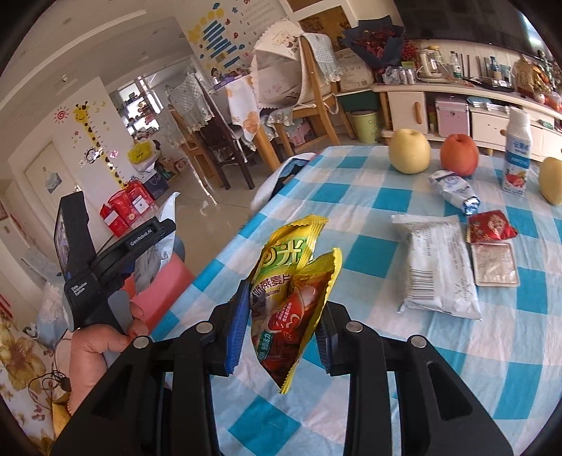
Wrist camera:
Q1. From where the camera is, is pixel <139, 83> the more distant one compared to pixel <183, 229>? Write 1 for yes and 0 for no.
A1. 1

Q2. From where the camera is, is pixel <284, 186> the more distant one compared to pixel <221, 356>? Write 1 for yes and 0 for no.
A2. 1

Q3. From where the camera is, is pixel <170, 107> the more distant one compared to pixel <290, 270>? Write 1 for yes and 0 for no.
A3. 1

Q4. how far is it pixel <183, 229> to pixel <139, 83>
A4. about 12.2 ft

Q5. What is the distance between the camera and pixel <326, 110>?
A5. about 4.1 ft

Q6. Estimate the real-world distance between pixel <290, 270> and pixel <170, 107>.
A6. about 6.0 ft

